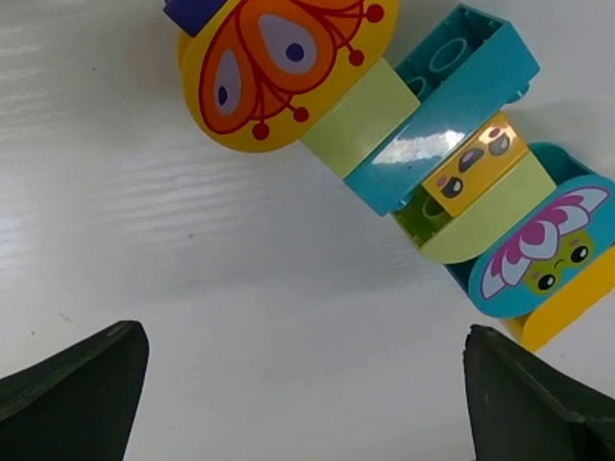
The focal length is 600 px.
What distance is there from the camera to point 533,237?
203 mm

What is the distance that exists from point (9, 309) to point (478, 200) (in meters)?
0.162

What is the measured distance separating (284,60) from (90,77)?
0.200 feet

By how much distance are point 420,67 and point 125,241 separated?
0.113m

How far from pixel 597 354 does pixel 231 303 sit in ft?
0.610

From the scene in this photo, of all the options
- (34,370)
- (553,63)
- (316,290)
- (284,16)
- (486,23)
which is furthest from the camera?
(316,290)

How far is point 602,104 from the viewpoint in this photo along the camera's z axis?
221mm

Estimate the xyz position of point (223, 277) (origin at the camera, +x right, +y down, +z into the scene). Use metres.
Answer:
(-0.031, 0.017, 0.220)

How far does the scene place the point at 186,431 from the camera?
25.2cm

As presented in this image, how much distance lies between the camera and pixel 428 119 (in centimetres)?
17.4

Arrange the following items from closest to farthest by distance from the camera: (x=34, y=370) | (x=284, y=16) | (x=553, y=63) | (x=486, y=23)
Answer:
1. (x=34, y=370)
2. (x=284, y=16)
3. (x=486, y=23)
4. (x=553, y=63)

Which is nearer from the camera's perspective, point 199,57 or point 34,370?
point 34,370

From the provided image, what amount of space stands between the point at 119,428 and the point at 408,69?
136 millimetres

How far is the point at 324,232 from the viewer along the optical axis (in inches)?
8.68

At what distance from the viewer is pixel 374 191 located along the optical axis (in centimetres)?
18.1

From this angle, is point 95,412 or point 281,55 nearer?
point 95,412

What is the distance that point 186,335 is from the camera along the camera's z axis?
22.8cm

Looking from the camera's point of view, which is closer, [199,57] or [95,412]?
[95,412]

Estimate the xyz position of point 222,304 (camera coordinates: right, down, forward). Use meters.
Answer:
(-0.032, 0.028, 0.225)

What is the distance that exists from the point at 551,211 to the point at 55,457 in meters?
0.165

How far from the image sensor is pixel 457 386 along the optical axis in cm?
27.7

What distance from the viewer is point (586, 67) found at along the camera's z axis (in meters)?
0.212

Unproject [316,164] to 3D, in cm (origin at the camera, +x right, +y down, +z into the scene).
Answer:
(0.3, -2.2, 20.7)
